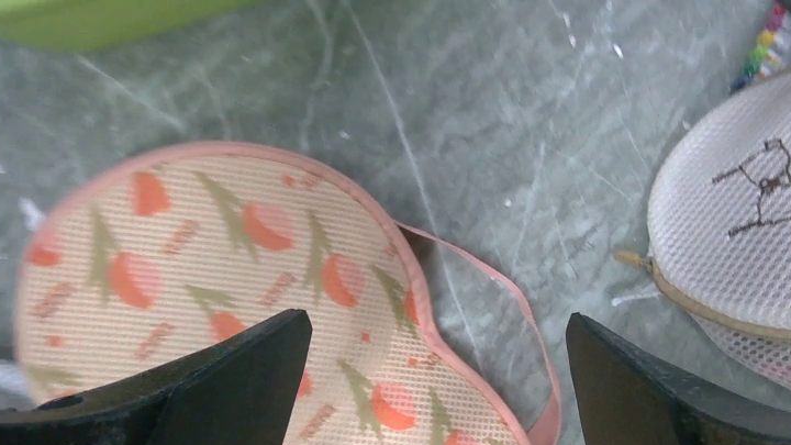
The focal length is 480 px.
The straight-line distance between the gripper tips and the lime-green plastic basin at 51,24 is 24 cm.
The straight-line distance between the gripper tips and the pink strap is 17 cm.
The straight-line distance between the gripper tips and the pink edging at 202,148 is 16 cm.
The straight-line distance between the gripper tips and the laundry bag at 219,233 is 15 cm.
